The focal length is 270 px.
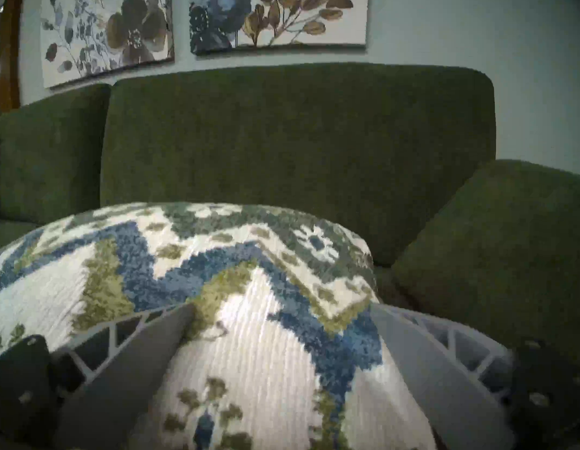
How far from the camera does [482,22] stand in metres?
0.687

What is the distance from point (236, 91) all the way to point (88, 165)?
0.488 m

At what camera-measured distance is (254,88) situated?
0.584 m

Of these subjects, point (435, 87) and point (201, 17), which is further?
point (201, 17)

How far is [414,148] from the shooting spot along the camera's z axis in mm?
509

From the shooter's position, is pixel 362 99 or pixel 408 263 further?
pixel 362 99

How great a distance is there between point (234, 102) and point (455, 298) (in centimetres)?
56.8

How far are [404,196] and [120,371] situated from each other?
532 millimetres

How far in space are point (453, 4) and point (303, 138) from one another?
731 millimetres

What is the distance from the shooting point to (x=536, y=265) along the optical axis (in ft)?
0.707

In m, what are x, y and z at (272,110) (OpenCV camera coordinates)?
(-0.037, -0.250, 0.568)

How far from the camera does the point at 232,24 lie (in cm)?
83.3

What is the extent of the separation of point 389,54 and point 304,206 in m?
0.642

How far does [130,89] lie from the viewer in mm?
660

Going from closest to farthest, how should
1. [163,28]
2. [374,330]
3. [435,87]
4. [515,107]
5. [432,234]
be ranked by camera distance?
[374,330]
[432,234]
[435,87]
[515,107]
[163,28]

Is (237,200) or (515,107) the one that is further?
(515,107)

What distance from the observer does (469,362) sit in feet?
0.217

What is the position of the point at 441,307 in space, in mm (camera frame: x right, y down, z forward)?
(186, 99, 305)

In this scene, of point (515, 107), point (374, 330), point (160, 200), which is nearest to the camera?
point (374, 330)

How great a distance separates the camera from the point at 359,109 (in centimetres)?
53.3

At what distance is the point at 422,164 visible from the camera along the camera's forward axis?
1.658 ft

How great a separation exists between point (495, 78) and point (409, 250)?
77.5 cm

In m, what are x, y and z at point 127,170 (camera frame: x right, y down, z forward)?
(-0.422, -0.144, 0.647)
